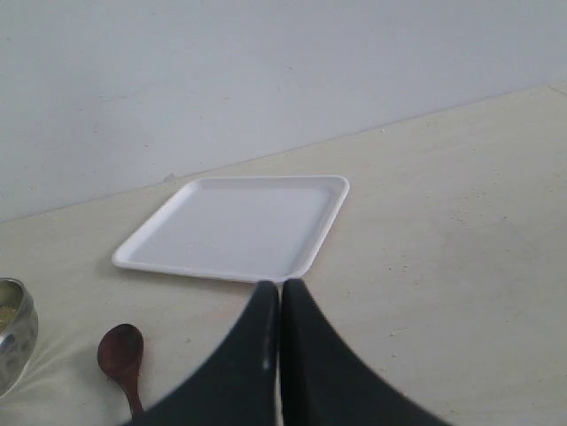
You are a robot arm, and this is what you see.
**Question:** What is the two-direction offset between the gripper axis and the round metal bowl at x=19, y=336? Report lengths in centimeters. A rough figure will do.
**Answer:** To line the gripper up with the round metal bowl at x=19, y=336 in its own frame, it should move 23 cm left and 18 cm down.

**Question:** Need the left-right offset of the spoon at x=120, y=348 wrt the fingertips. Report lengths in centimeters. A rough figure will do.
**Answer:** 14 cm left to line up with the spoon at x=120, y=348.

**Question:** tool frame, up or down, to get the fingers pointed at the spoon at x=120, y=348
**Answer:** In the gripper frame, the vertical direction toward the spoon at x=120, y=348 is down.

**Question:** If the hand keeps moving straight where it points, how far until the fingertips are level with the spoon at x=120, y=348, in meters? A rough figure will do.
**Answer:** About 0.22 m.

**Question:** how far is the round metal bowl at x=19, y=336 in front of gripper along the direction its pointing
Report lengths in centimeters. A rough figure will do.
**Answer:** Still 23 cm.

